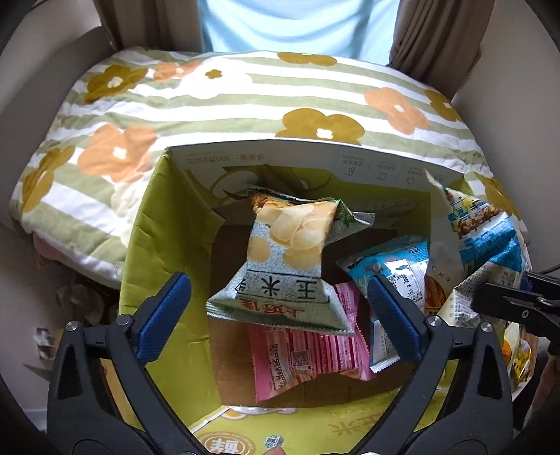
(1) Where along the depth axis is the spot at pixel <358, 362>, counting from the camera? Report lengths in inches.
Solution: Maybe 6.0 in.
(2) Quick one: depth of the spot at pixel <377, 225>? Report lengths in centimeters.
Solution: I'd estimate 25.6 cm.
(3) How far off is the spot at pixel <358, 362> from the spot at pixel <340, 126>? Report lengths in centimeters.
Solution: About 63.0 cm.
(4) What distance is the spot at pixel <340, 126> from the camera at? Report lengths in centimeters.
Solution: Depth: 61.5 cm.
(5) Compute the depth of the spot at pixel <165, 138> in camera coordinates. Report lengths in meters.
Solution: About 0.538 m.
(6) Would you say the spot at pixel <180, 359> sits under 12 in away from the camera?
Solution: yes
